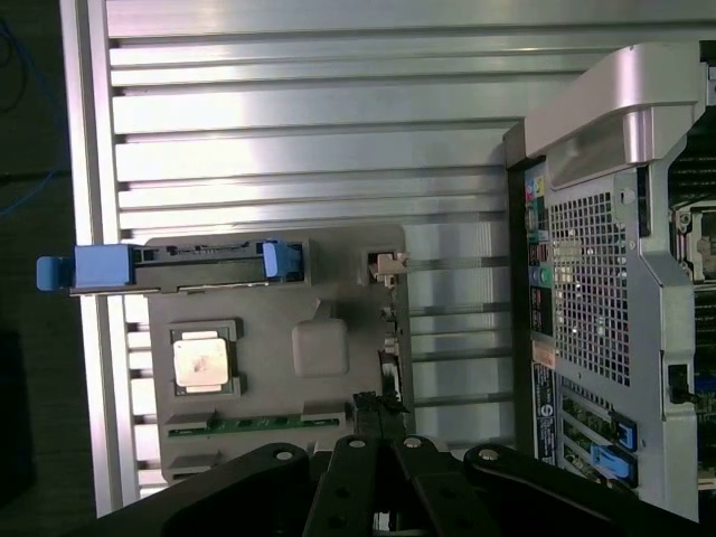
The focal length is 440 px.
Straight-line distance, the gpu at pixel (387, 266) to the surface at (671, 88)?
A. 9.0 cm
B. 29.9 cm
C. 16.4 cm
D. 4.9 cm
C
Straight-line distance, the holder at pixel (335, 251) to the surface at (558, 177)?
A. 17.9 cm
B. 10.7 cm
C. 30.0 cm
A
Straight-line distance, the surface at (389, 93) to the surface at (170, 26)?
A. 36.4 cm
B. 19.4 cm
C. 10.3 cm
B
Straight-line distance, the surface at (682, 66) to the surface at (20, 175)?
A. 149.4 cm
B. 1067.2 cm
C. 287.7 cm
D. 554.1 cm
A
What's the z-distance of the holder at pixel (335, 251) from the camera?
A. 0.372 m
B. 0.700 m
A
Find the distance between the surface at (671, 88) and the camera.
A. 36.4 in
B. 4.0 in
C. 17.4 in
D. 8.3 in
D
